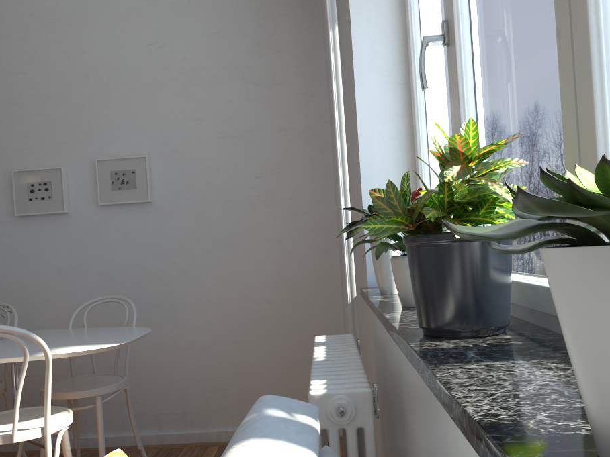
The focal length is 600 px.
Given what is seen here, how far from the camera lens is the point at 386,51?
241 centimetres

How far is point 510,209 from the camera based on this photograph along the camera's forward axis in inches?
46.8

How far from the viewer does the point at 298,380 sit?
348 centimetres

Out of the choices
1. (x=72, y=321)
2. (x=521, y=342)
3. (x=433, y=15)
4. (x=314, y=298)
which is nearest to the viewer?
(x=521, y=342)

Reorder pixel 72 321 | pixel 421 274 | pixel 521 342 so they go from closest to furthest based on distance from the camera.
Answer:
pixel 521 342 < pixel 421 274 < pixel 72 321

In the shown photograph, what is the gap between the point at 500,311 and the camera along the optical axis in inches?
40.5

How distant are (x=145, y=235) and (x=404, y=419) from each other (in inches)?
97.0

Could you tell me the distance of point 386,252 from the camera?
1.96m

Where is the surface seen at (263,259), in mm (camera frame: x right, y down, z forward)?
(-244, 183, 3505)

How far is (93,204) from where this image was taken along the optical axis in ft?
11.6

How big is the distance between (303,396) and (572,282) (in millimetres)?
3200

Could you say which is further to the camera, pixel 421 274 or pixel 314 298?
pixel 314 298

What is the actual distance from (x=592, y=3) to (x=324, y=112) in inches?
107

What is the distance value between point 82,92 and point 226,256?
4.29ft

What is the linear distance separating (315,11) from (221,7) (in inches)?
21.9

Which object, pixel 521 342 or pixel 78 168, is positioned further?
pixel 78 168

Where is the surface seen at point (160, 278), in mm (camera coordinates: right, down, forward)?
(-858, 296, 3522)

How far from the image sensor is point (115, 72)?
357cm

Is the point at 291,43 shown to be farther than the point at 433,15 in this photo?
Yes

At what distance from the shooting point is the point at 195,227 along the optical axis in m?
3.52

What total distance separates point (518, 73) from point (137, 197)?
2.67 metres

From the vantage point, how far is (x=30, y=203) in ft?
11.5

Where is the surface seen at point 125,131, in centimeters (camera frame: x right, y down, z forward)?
(-107, -58, 356)
